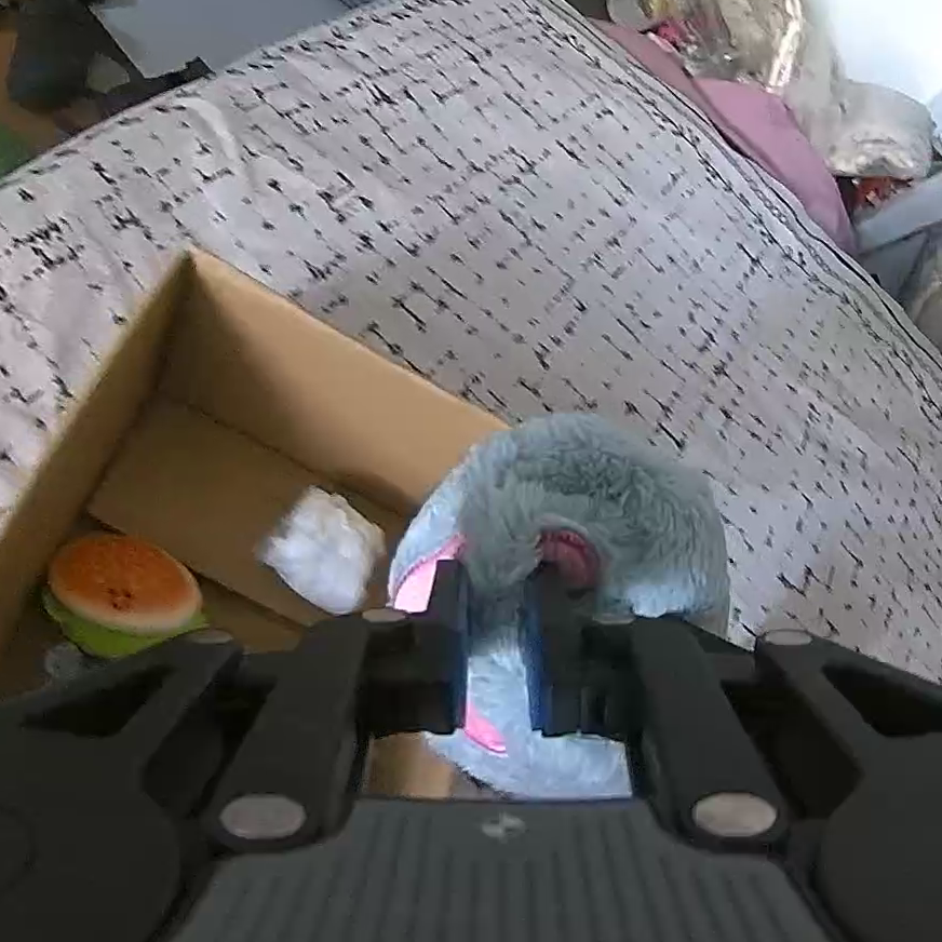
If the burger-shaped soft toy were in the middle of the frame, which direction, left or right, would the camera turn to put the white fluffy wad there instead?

right

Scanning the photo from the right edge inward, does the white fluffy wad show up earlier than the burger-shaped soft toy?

yes

